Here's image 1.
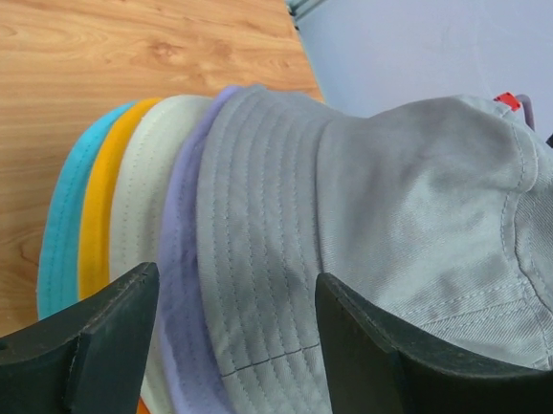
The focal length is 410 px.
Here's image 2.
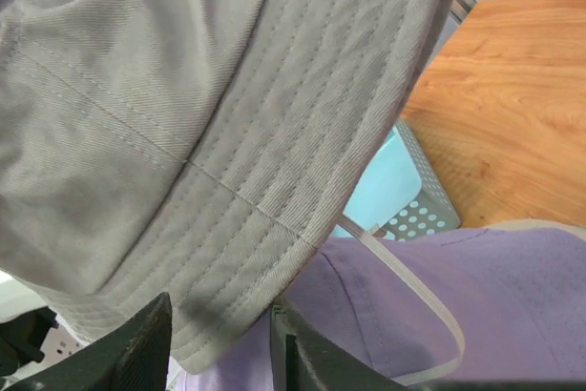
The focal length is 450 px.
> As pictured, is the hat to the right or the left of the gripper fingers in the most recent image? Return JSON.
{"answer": "left"}
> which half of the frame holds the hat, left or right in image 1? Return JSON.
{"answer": "right"}
